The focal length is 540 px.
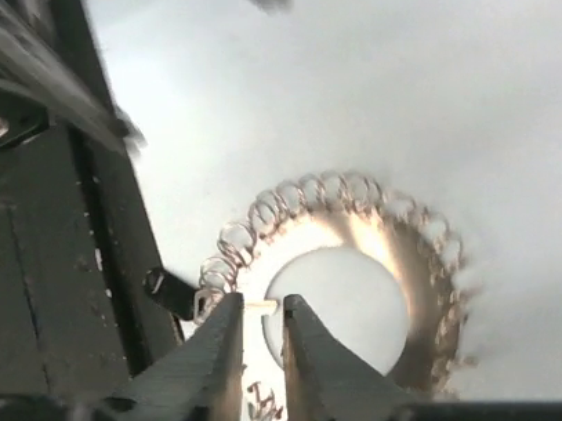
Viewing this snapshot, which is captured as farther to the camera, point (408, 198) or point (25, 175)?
point (25, 175)

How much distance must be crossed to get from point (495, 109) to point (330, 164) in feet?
0.32

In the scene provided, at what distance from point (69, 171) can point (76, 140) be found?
0.03 meters

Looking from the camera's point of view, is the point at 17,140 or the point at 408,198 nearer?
the point at 408,198

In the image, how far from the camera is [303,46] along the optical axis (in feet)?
1.16

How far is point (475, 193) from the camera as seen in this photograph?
30.7 cm

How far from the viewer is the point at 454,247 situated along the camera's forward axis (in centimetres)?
30.4

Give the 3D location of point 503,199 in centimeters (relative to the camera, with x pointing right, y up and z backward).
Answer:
(12.3, 0.6, -30.3)

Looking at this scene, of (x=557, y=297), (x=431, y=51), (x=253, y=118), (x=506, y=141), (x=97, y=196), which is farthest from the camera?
(x=97, y=196)

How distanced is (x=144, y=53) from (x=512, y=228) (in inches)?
10.64

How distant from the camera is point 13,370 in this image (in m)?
0.36

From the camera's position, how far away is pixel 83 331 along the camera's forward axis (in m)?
0.35

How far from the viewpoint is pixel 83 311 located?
353 mm

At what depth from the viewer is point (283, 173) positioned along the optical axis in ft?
1.12

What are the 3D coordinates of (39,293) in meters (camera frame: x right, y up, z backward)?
(-0.166, -0.057, -0.364)

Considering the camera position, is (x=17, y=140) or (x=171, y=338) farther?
(x=17, y=140)

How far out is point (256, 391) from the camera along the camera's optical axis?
31.7 centimetres

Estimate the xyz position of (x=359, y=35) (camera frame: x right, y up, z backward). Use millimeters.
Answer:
(49, 109, -346)

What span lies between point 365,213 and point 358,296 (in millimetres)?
49

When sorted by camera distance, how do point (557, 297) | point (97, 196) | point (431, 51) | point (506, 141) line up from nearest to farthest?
point (557, 297) → point (506, 141) → point (431, 51) → point (97, 196)

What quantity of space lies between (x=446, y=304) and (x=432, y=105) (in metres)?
0.12

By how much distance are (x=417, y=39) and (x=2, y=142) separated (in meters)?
0.30

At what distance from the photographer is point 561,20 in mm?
315
